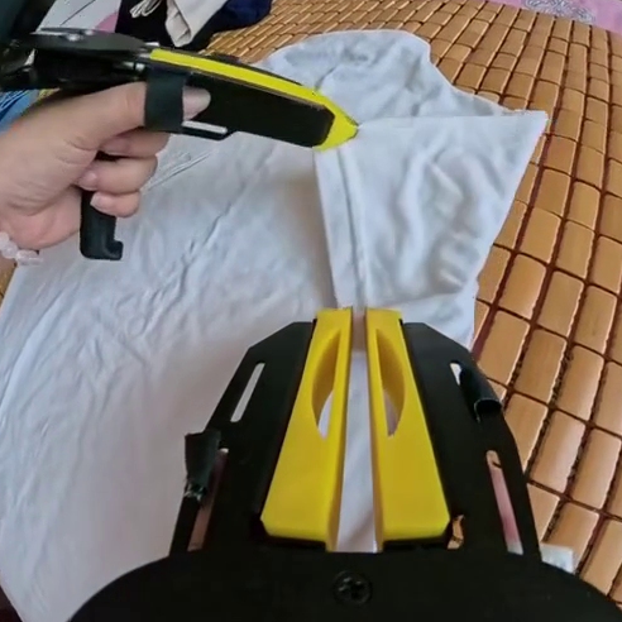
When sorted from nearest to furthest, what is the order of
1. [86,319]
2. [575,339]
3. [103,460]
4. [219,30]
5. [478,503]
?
[478,503] < [575,339] < [103,460] < [86,319] < [219,30]

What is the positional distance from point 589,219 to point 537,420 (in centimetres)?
12.8

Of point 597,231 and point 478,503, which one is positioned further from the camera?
point 597,231

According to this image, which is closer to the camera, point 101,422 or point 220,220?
point 101,422

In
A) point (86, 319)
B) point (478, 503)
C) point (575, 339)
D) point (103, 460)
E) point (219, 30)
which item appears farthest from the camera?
point (219, 30)

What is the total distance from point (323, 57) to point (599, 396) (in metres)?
0.354

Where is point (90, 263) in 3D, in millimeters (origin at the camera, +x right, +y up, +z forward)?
(-191, 40, 275)

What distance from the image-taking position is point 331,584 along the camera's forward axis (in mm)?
45

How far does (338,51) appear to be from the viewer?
0.283 meters

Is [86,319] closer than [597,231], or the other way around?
[597,231]

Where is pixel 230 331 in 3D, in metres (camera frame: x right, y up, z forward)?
(-0.047, -0.012, 0.206)

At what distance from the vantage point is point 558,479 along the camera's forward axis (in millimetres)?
123

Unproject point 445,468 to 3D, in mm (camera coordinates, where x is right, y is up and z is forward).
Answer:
(27, -32, 64)

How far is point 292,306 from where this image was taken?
0.201 m

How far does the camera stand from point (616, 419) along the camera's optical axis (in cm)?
12.5

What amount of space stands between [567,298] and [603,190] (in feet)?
0.300

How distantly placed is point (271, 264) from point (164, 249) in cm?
9.4

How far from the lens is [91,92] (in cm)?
12.6

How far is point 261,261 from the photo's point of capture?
0.223 m

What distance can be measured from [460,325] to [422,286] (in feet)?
0.099

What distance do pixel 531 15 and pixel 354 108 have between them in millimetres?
279

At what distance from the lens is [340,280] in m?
0.191

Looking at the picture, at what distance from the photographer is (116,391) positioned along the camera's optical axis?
21.4 centimetres
